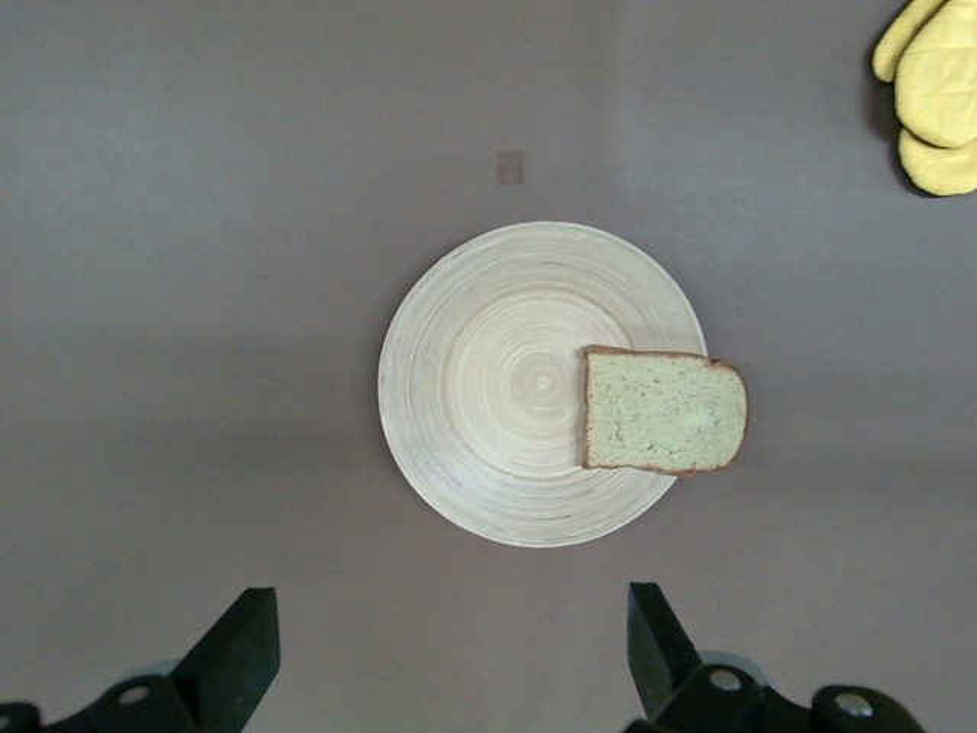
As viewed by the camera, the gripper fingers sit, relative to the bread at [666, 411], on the left.
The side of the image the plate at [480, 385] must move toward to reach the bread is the right.
